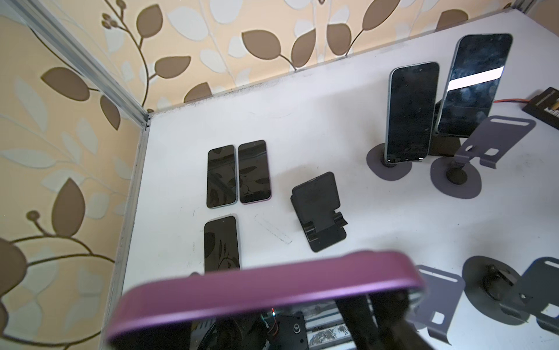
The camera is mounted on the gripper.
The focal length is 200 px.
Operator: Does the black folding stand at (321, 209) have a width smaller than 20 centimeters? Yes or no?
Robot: yes
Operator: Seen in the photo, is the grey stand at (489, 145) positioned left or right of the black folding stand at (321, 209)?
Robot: right
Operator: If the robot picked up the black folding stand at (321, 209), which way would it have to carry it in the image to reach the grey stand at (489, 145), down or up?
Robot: up
